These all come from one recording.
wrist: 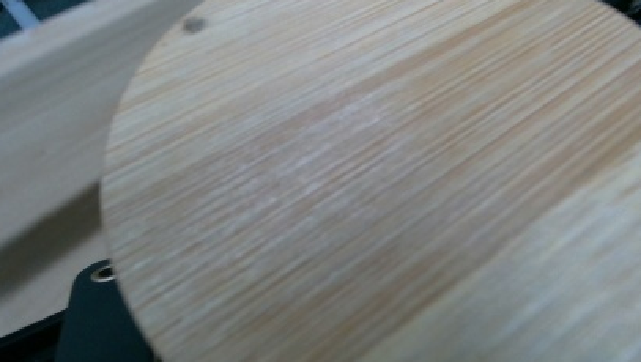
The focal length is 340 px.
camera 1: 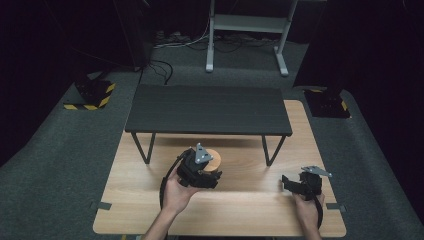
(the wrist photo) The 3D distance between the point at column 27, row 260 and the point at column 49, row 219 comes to 3.6 cm.
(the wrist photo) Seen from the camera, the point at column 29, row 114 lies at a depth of 35.3 cm.
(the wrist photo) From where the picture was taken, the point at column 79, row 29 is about 42.1 cm away.
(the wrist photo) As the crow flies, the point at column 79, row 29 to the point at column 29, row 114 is 13.8 cm.
